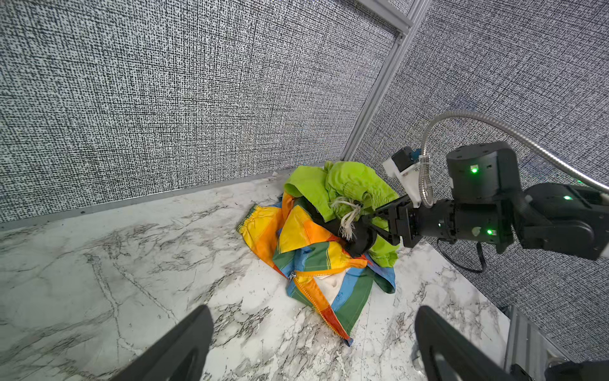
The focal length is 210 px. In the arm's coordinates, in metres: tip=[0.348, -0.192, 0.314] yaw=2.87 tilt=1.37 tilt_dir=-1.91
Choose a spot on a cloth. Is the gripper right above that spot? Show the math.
Cloth: at (297, 231)
Going straight down, the gripper lands: below the image
Error right in the image ≈ 0.055 m
Error up in the image ≈ 0.255 m
Image right, in the arm's axes = (cos(yaw), sin(yaw)) = (cos(2.87), sin(2.87)) = (-0.963, 0.268)
Image up, in the arm's axes = (-sin(yaw), cos(yaw)) = (-0.268, -0.963)
Move = error right × image right + error up × image up = 0.055 × (-0.963, 0.268) + 0.255 × (-0.268, -0.963) = (-0.121, -0.231) m
New position = tip + move = (0.348, -0.192) + (-0.121, -0.231) = (0.227, -0.423) m
Length of the move = √((-0.121)² + (-0.231)²) = 0.261 m
Lined up (within 0.02 m)? 0.261 ≥ 0.02, so no
